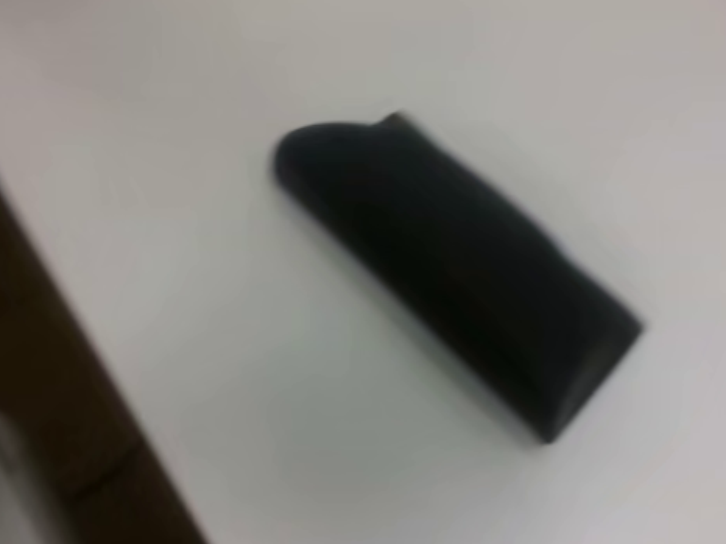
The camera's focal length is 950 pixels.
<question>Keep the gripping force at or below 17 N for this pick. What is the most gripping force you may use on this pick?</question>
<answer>17 N</answer>
<question>I'd like the distance from the camera to the pouch at 463,270. Use mm. Tell me briefly.</question>
<answer>I'd estimate 373 mm.</answer>
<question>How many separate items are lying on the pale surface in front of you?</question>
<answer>There is one item on it.</answer>
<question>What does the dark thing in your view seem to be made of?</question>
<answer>It's too blurry to be sure, but it could be soft fabric or leather.</answer>
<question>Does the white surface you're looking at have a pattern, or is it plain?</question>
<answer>Plain, with no pattern</answer>
<question>From where this photo was taken, how far away is the spot at 398,172 in mm? Tell me briefly.</question>
<answer>The camera is 406 mm from the spot at 398,172.</answer>
